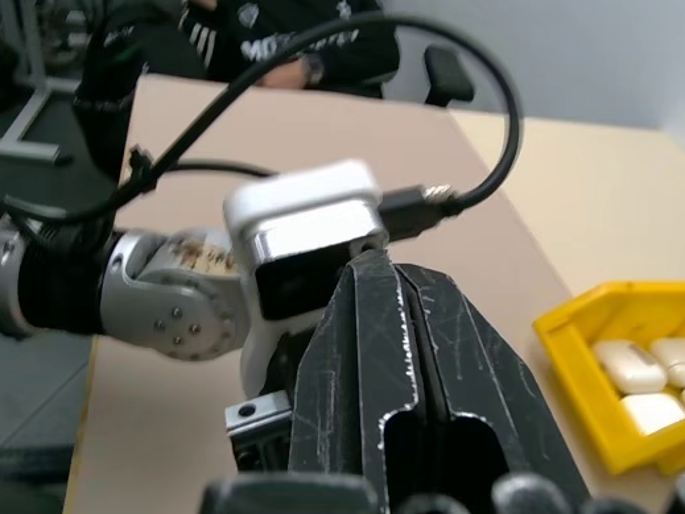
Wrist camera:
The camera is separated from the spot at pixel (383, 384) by 6.2 cm.
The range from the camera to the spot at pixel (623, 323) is 39.9 cm.
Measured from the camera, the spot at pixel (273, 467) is 16.8 cm away.
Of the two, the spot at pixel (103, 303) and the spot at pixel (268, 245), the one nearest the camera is the spot at pixel (268, 245).
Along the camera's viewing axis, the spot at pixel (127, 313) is 25.5 cm out.
